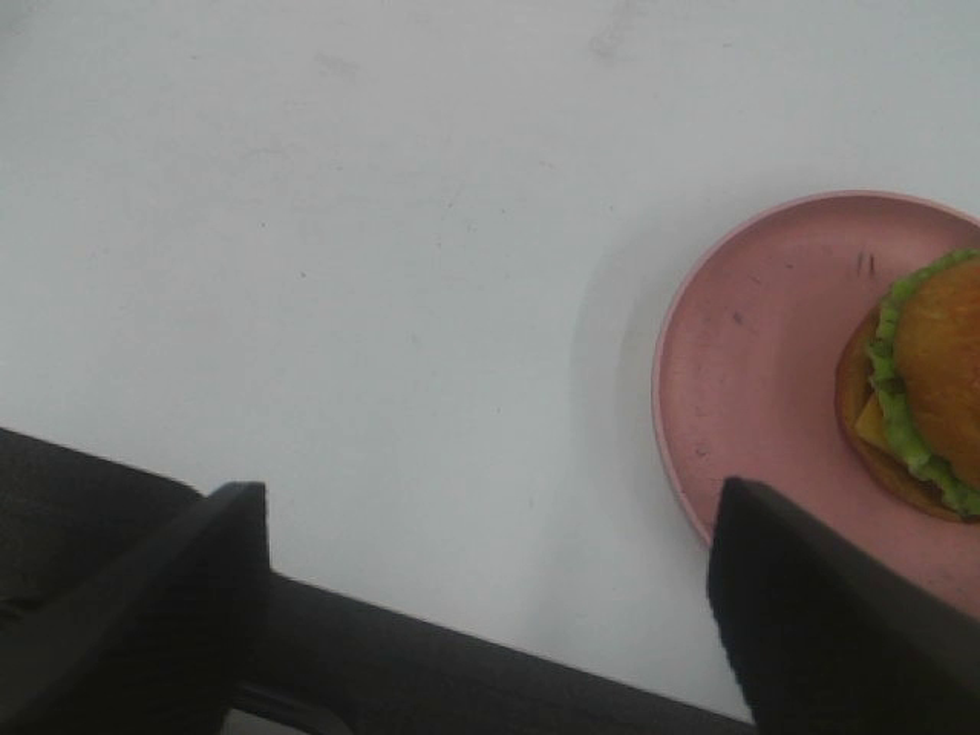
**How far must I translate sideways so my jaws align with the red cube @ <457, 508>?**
Not visible

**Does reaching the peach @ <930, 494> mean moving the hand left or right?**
Not in the image

**How far into the scene is the round pink plate @ <749, 368>, counting from the camera?**
34 centimetres

